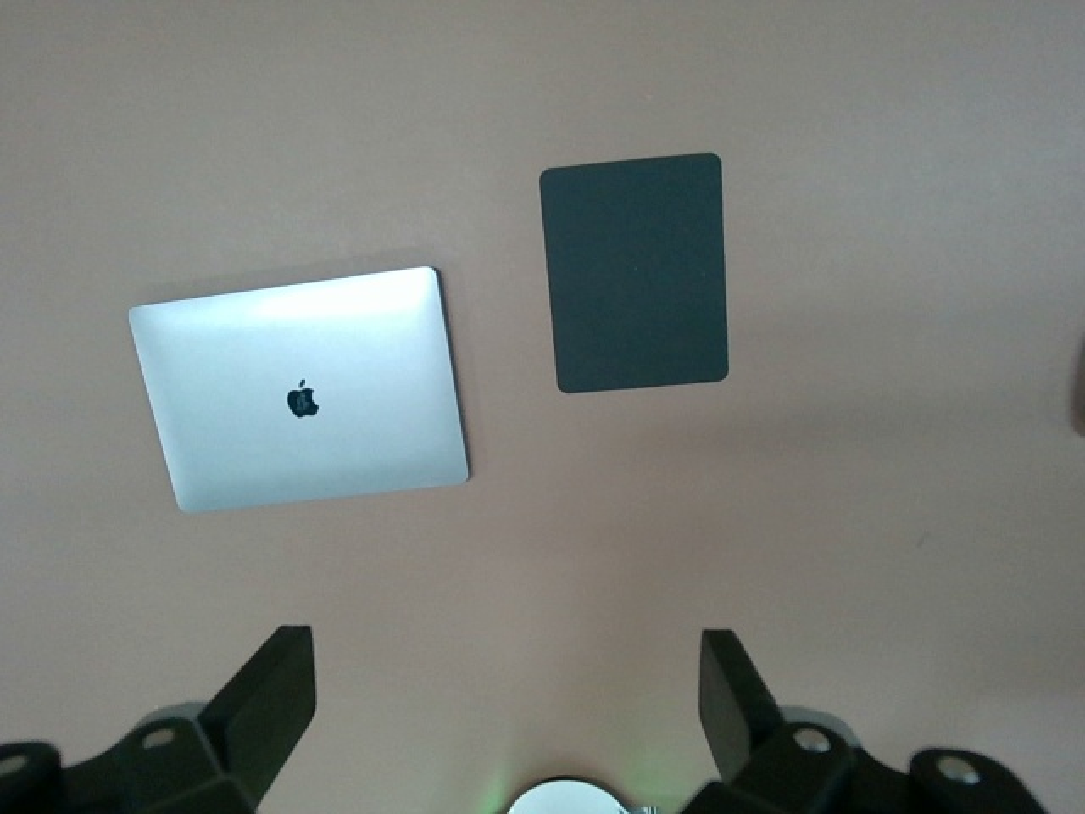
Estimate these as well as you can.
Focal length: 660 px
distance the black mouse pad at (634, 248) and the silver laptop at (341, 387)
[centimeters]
Roughly 30.9 cm.
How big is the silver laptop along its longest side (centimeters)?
Roughly 30.8 cm.
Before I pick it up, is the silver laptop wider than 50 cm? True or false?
False.
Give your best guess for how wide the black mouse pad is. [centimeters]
Roughly 16.2 cm.
